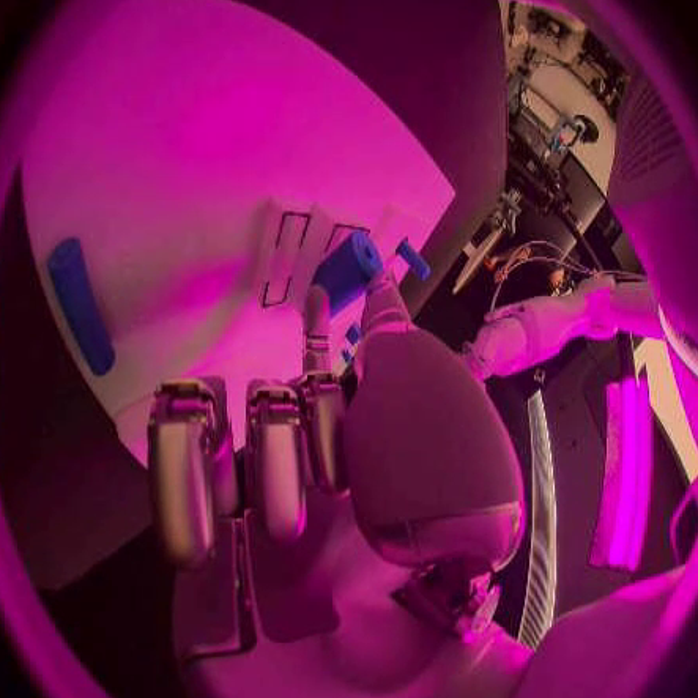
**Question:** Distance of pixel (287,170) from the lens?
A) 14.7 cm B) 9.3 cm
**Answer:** B)

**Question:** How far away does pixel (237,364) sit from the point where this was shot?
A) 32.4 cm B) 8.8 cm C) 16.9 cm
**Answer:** C)

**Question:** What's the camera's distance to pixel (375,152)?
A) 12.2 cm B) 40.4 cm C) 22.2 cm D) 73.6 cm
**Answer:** A)

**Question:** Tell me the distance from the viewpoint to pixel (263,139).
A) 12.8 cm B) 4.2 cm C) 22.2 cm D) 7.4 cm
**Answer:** D)

